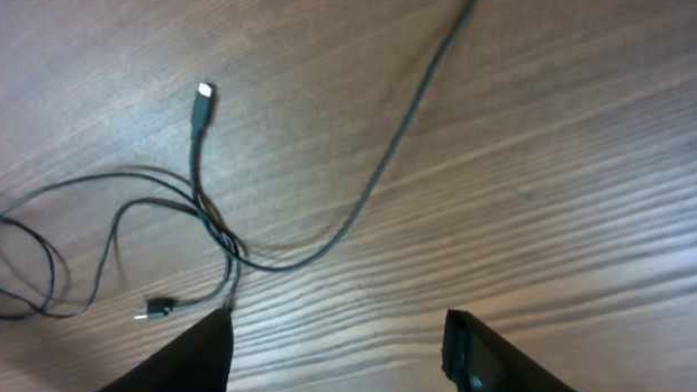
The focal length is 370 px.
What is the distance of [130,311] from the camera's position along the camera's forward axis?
33.0 centimetres

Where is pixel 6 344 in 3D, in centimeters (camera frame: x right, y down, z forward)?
(-35.8, 15.5, 37.5)

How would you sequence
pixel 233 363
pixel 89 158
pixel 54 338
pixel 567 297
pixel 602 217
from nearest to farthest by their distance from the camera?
pixel 602 217
pixel 567 297
pixel 89 158
pixel 233 363
pixel 54 338

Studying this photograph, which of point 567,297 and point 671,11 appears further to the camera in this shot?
point 567,297

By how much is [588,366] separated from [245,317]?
267 millimetres

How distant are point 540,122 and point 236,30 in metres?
0.198

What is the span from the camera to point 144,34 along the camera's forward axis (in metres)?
0.244

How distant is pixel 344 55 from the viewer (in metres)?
0.227

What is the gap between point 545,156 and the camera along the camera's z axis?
0.226 meters

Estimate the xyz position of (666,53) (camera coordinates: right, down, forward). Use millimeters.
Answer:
(173, -78, 198)

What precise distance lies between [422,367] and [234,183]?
8.16 inches

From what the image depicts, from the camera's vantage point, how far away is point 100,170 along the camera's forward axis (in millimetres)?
286

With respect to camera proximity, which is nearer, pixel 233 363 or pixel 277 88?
pixel 277 88

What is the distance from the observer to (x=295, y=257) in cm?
28.0

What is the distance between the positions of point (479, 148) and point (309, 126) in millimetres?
111

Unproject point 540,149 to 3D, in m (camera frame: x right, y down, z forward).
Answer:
(0.118, -0.028, 0.225)

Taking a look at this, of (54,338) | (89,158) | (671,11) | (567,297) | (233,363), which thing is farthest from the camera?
(54,338)

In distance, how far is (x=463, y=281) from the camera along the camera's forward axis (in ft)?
0.862

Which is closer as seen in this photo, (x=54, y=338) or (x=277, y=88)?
(x=277, y=88)

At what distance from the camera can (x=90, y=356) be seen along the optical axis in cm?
35.9

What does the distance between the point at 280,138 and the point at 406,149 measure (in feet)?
0.283

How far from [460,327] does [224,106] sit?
21.9 centimetres

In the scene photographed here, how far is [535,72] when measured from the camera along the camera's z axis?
211mm
